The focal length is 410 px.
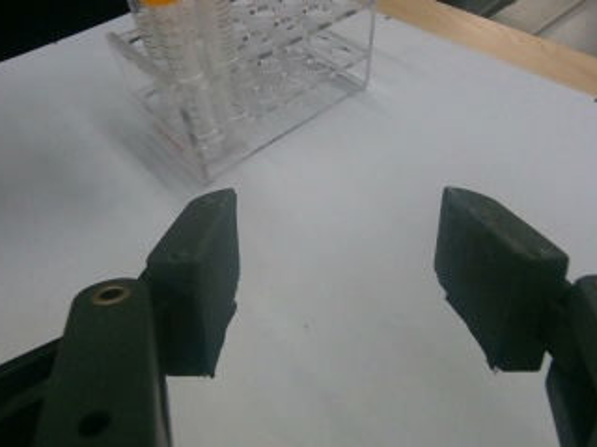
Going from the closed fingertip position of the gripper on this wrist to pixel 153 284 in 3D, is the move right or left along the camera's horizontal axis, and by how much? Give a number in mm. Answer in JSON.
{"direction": "left", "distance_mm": 38}

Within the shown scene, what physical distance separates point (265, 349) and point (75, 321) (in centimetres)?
13.9

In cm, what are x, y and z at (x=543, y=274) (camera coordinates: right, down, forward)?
(4.5, 0.9, 7.2)

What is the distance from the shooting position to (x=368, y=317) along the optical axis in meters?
0.203

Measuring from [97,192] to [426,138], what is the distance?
0.223m

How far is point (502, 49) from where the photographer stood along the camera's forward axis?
387mm

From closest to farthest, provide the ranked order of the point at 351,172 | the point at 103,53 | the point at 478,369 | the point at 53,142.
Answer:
the point at 478,369, the point at 351,172, the point at 53,142, the point at 103,53

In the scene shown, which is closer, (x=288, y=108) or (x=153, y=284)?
(x=153, y=284)

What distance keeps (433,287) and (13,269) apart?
0.759 feet

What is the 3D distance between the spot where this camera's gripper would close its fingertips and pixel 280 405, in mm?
102

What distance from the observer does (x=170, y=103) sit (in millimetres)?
225

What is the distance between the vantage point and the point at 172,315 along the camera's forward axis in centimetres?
7.6

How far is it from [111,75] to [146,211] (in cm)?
16.7

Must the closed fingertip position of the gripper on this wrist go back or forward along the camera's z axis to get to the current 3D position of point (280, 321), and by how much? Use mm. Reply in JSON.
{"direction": "forward", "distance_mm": 91}

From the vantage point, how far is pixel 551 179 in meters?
0.253

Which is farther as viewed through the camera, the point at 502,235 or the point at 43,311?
the point at 43,311

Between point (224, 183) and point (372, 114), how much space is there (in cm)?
12.2

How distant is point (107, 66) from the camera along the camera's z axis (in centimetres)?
35.7

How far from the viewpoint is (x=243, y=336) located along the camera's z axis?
20.0cm

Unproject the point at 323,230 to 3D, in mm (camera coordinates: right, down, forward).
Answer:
(15, 4, 238)

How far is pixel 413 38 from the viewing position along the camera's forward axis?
1.202 feet

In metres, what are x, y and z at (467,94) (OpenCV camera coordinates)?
(0.132, -0.101, 0.311)

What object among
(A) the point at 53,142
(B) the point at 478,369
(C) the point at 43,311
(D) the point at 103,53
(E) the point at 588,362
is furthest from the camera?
(D) the point at 103,53

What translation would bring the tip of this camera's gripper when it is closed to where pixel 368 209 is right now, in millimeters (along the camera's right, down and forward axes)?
(31, -15, 133)

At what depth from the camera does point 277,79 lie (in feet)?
0.847

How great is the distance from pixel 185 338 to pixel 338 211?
0.177 meters

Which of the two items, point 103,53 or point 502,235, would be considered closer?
point 502,235
